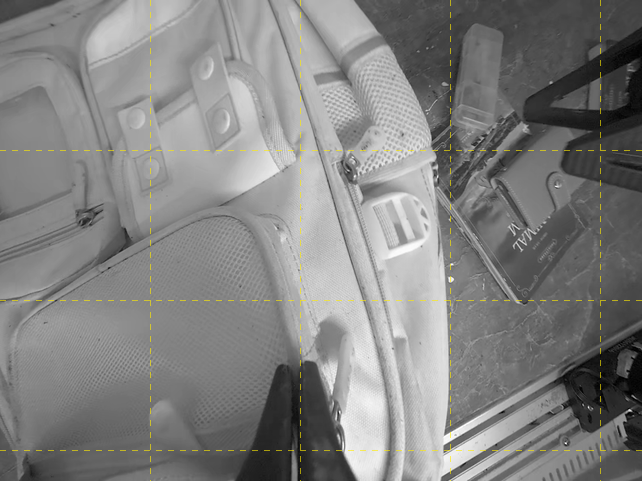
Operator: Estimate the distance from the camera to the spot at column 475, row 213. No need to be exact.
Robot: 337 mm
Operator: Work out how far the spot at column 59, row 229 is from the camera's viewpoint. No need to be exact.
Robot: 170 mm
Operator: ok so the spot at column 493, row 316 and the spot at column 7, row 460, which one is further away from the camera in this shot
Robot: the spot at column 493, row 316
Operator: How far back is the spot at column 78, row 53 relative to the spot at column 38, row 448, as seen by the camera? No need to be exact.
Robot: 36 mm
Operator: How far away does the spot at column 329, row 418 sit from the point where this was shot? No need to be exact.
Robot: 70 mm
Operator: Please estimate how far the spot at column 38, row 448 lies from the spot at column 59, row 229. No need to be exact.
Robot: 122 mm
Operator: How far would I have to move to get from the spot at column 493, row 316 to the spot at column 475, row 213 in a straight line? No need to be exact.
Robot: 126 mm
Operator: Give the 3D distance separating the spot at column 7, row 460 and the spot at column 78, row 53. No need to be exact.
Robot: 341 mm
